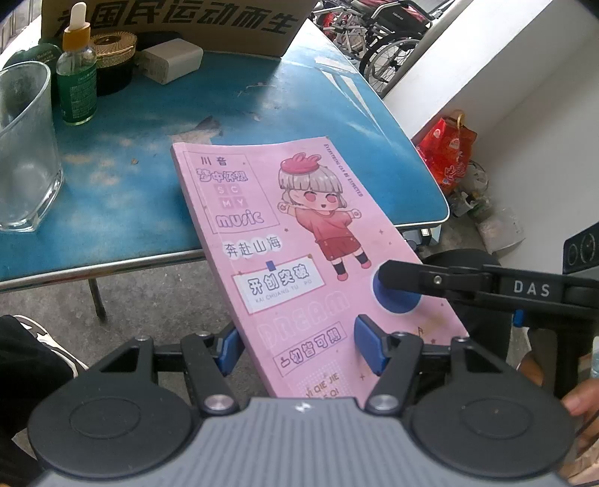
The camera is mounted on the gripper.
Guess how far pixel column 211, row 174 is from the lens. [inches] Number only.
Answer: 6.4
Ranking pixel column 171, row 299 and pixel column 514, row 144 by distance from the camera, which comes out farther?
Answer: pixel column 514, row 144
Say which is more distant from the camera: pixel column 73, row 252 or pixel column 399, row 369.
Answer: pixel column 73, row 252
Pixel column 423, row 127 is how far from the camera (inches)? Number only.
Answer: 42.6
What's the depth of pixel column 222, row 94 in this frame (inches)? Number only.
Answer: 9.0
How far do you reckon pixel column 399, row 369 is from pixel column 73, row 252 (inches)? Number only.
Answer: 6.7
